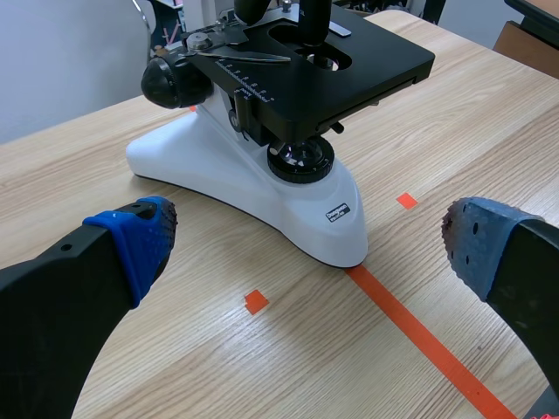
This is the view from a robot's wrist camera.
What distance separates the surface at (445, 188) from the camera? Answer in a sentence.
The camera's distance to the surface at (445, 188) comes out to 42.0 cm.

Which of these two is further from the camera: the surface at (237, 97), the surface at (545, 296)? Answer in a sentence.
Ranking the surface at (237, 97) and the surface at (545, 296) by depth, the farther comes out as the surface at (237, 97).

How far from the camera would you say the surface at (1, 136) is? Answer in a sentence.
Seen from the camera, the surface at (1, 136) lies at a depth of 104.8 cm.

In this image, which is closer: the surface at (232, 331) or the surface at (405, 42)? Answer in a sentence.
Of the surface at (232, 331) and the surface at (405, 42), nearest the camera position is the surface at (405, 42).

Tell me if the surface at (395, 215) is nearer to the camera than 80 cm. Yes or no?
Yes

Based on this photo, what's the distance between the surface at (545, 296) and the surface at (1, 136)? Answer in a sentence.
A straight line from the surface at (545, 296) to the surface at (1, 136) would be 136.8 cm long.

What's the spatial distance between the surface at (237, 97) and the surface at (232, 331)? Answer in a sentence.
The direct distance between the surface at (237, 97) and the surface at (232, 331) works out to 19.9 cm.

